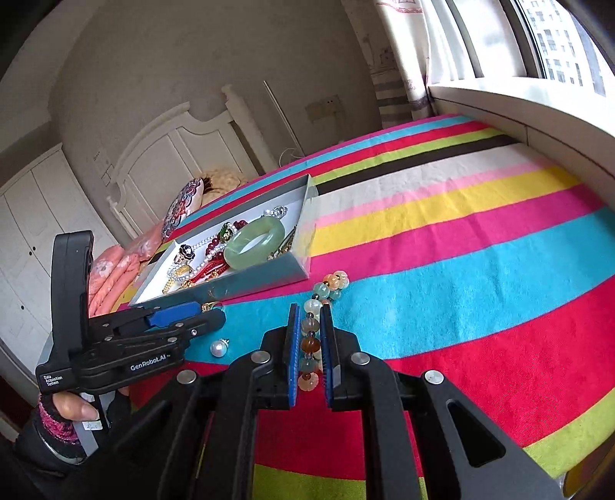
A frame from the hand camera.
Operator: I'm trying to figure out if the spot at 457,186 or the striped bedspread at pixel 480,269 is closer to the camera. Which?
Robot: The striped bedspread at pixel 480,269
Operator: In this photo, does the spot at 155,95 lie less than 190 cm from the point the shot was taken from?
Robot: Yes
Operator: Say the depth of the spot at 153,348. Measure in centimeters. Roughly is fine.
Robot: 12 cm
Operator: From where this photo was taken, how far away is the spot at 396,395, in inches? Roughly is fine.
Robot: 2 in
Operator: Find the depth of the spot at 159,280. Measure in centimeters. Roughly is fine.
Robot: 35 cm
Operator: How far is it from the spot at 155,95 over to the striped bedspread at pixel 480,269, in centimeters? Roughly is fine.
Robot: 168 cm
